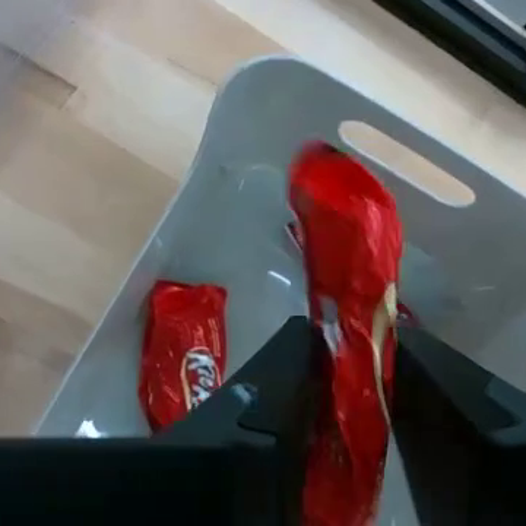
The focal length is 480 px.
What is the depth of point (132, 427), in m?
0.20
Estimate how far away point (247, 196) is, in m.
0.22
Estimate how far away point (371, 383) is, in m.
0.09
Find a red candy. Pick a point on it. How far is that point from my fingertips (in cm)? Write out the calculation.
Where the fingertips would meet: pixel (360, 342), depth ≈ 10.9 cm
Red candy: pixel (186, 328), depth ≈ 18.6 cm
Ahead = object depth - fingertip depth = 18.6 - 10.9 = 7.7 cm
Right of the fingertips ≈ -6.0 cm
Down from the fingertips ≈ 0.8 cm
Straight-line distance = √(ahead² + right² + down²) = √(7.7² + (-6.0)² + 0.8²) = 9.8 cm
